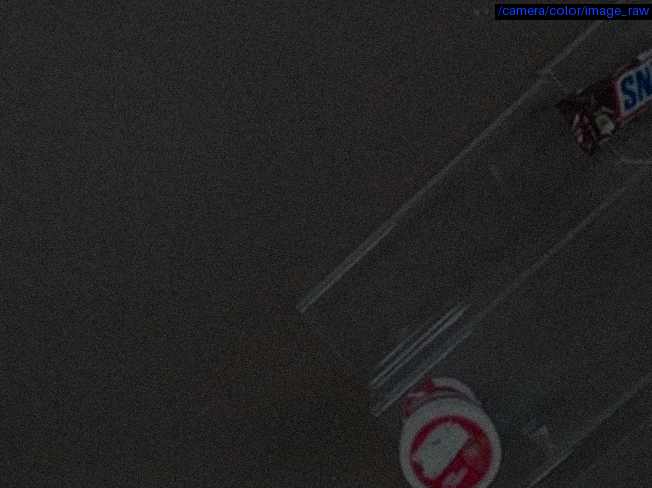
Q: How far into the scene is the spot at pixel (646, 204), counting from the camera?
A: I'd say 61 centimeters.
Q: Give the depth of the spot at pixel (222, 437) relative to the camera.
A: Close to 64 centimeters.
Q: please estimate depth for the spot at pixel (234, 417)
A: Its depth is about 64 centimeters.
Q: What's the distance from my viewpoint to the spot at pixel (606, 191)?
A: It's roughly 60 centimeters from the lens.
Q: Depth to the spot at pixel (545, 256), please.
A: Its depth is about 61 centimeters.
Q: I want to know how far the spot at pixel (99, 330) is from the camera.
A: I'd estimate 64 centimeters.
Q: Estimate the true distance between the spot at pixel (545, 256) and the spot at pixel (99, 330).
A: Best guess: 32 centimeters.
